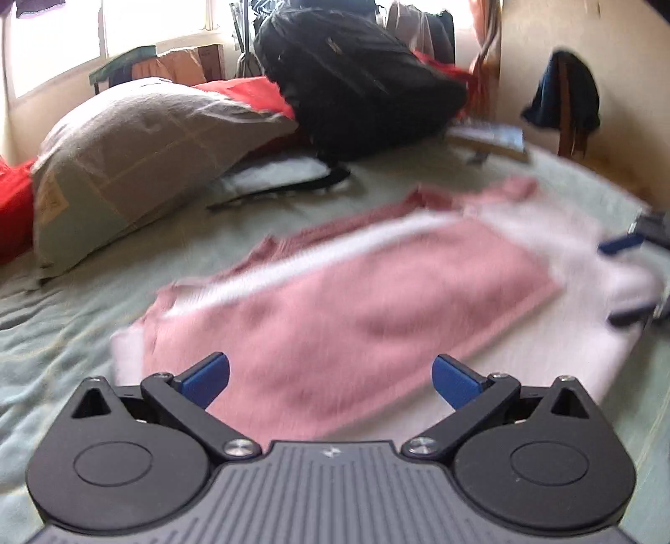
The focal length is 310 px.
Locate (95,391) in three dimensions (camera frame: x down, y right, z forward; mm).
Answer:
(34, -73, 72)

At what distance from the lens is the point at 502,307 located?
0.666ft

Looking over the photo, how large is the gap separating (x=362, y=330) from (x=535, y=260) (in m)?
0.189

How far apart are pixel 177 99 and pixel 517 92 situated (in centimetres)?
186.1

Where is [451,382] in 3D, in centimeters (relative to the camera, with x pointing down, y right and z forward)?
(4.1, 4.9, 11.5)

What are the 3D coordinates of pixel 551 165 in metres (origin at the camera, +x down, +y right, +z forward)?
(-0.275, 0.519, 0.562)

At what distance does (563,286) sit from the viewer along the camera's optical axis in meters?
0.226

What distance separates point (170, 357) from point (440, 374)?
0.165 m

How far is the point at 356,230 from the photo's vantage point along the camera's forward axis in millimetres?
310

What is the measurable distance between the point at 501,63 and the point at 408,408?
2.110 meters

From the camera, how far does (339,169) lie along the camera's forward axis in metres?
0.454

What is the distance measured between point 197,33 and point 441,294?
2.342 m

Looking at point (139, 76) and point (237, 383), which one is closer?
point (237, 383)

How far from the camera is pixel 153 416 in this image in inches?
3.12

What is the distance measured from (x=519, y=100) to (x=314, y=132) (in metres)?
1.681

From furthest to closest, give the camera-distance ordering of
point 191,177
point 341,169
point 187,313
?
1. point 341,169
2. point 191,177
3. point 187,313

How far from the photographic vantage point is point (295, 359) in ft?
0.581

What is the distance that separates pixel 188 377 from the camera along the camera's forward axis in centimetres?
10.2

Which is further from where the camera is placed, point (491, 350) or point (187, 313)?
point (187, 313)

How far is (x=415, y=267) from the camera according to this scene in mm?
235

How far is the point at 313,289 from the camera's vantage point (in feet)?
0.722

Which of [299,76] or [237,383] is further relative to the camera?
[299,76]

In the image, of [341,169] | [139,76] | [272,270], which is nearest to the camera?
[272,270]
